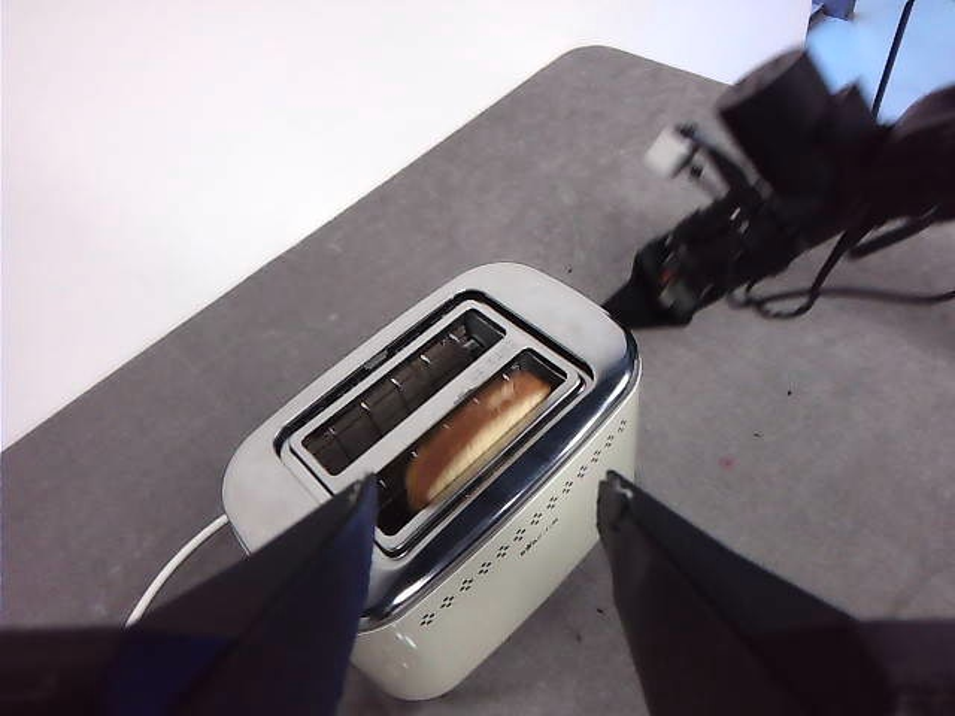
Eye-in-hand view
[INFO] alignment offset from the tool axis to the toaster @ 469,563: 10 millimeters to the left, then 155 millimeters down
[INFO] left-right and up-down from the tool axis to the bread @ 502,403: 8 millimeters to the right, then 94 millimeters down
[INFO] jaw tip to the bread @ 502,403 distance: 269 millimeters
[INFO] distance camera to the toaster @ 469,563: 359 millimeters
